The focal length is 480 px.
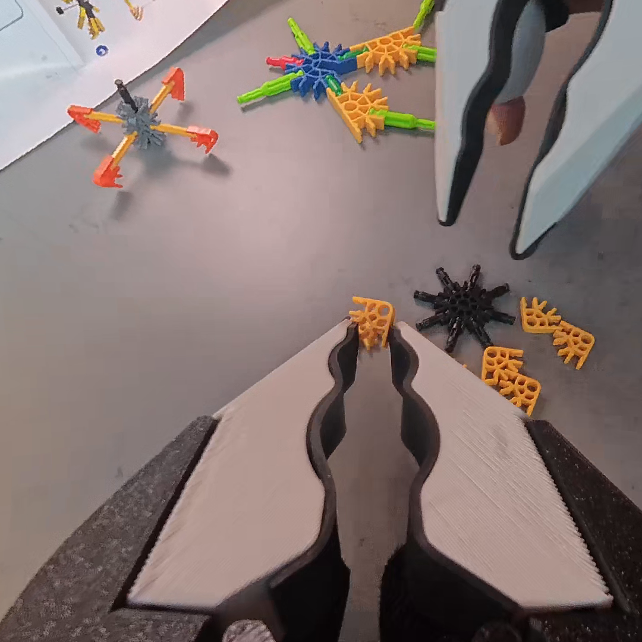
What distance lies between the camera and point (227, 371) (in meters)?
0.193

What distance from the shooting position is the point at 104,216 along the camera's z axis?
248 mm

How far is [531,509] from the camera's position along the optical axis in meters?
0.071

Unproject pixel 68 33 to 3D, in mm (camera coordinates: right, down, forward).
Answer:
(-134, -153, 306)

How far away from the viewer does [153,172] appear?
0.847 ft

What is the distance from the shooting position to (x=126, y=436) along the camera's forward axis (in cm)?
18.6

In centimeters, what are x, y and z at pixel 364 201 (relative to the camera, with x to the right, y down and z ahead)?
(2.2, -5.3, 22.8)

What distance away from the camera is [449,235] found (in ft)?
0.687

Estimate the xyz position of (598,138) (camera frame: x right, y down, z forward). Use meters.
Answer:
(0.082, -0.052, 0.137)

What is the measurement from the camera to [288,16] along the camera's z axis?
1.020 feet

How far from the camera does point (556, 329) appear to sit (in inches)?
6.86

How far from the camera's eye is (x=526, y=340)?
0.177m
